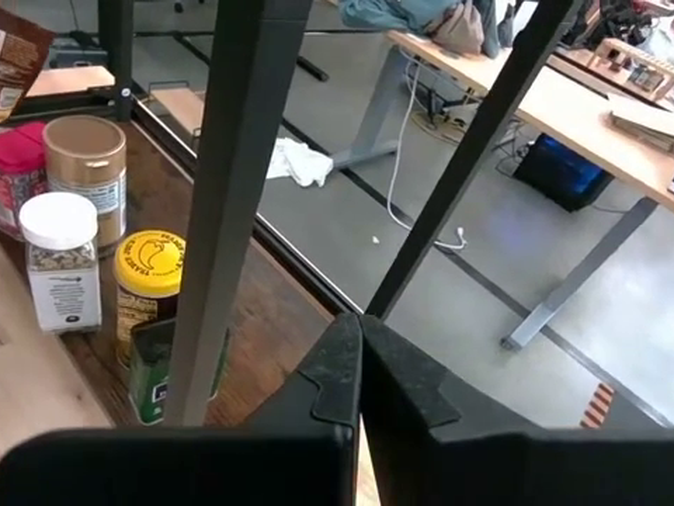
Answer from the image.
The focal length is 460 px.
Please give distance of the surface at <455, 415> from the surface at <318, 61>.
(1) 25.98 m (2) 3.72 m (3) 7.11 m (4) 13.59 m

(2)

Estimate how far from the lens the surface at <455, 415> is.
(1) 0.06 m (2) 0.10 m

(1)

The surface at <318, 61>: how much farther than the surface at <65, 52>?
(1) 1.22 m (2) 1.91 m (3) 0.77 m

(1)

distance camera the surface at <103, 44>
(1) 2.30 m (2) 1.21 m (3) 4.36 m

(1)

How much farther from the viewer is the surface at <347, 134> than the surface at <406, 336>?
(1) 0.70 m (2) 2.09 m (3) 1.45 m (4) 1.01 m

(4)

Any idea how far the surface at <65, 52> is from the surface at <347, 134>?
(1) 1.57 m (2) 0.94 m

(1)

